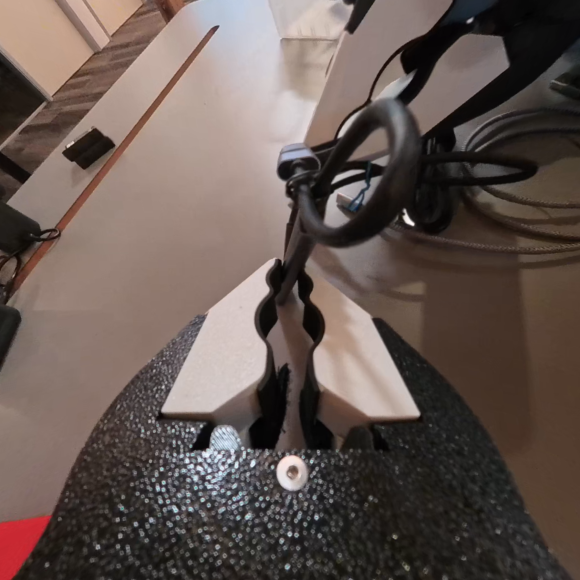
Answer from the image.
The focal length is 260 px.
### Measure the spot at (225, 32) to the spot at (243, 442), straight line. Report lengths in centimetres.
61.2

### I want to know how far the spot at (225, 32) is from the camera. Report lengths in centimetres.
44.9

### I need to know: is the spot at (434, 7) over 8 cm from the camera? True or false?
true

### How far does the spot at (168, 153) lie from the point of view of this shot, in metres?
0.322

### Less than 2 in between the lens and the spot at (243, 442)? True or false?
false

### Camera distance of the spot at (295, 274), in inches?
4.9

